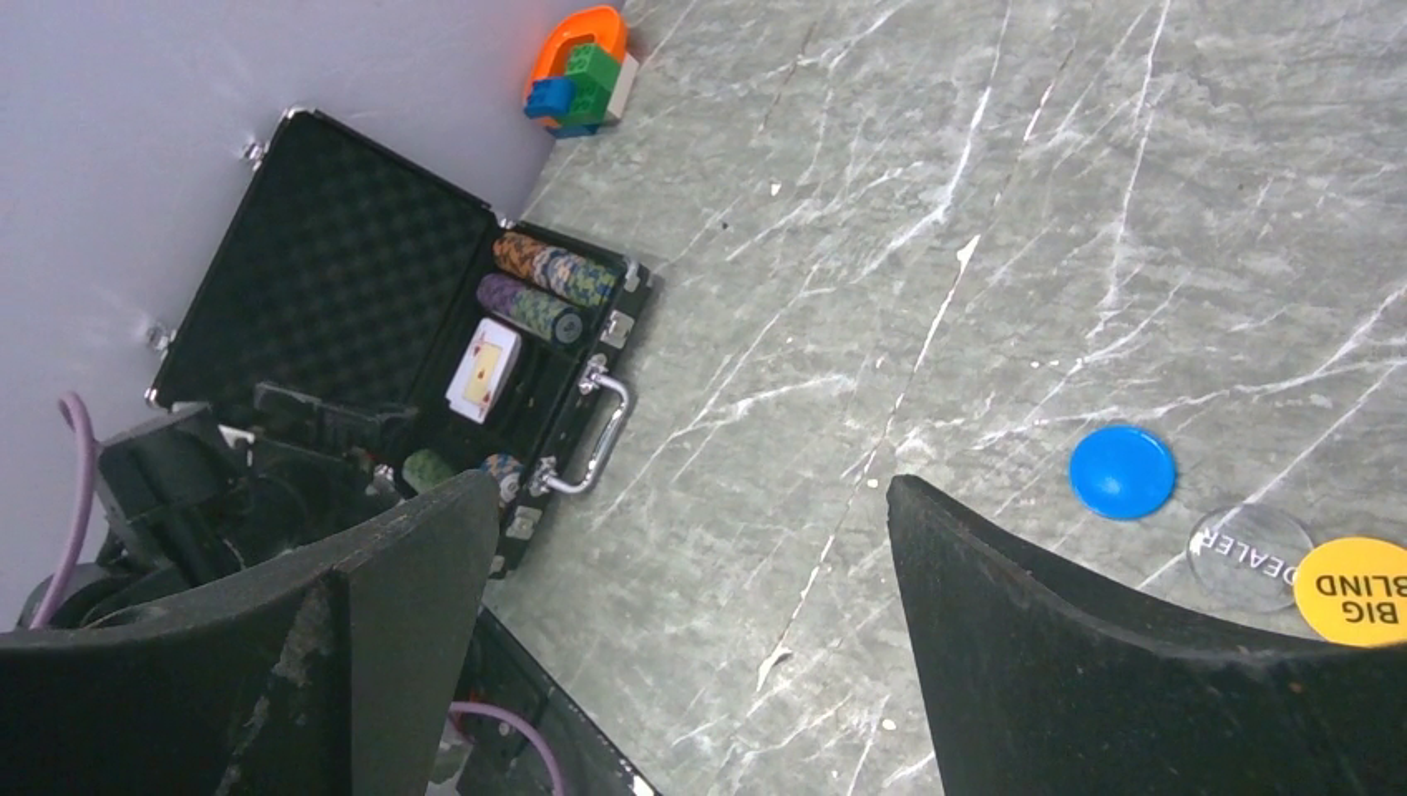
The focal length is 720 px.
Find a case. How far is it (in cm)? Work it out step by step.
Pixel: (334, 314)
Edge pixels: (216, 254), (614, 441)
Size in pixels = sqrt((614 - 216)^2 + (441 - 254)^2) = 440 px
Actual size: about 38.8 cm
Depth = focal length * actual size / size in pixels = 720 * 38.8 / 440 = 63.5 cm
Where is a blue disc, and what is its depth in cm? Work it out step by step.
Pixel: (1120, 460)
Edge pixels: (1122, 427), (1122, 518)
Size in pixels = 518 - 427 = 91 px
Actual size: about 4.9 cm
Depth = focal length * actual size / size in pixels = 720 * 4.9 / 91 = 38.8 cm
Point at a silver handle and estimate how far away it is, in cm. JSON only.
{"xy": [550, 481], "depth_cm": 59.8}
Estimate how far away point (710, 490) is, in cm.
53.7
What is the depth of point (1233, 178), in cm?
39.1
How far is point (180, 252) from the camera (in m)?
0.629
